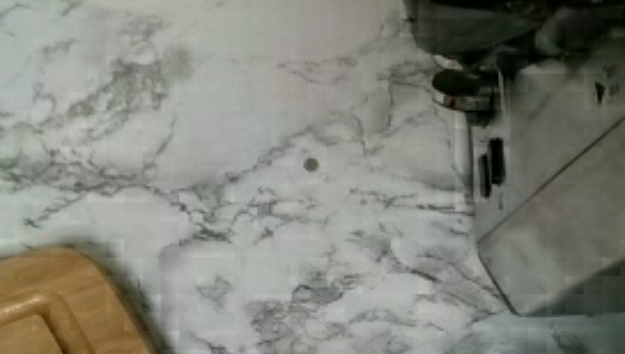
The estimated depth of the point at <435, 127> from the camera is 11.9 in.
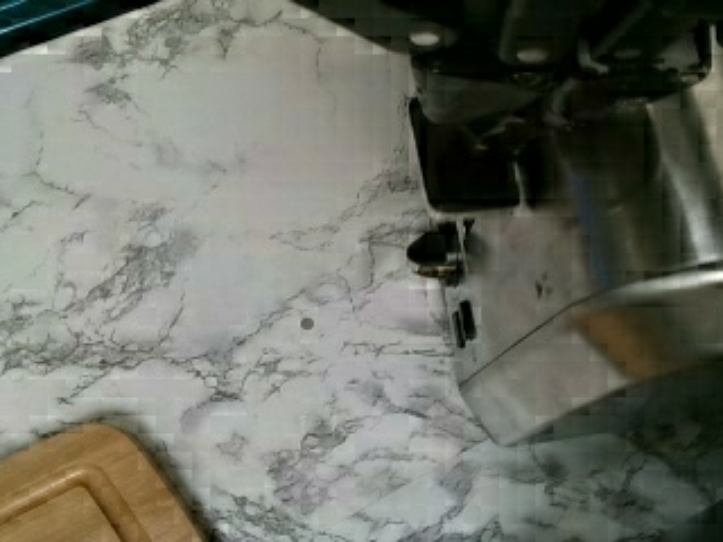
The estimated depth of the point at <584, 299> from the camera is 7.0 in.
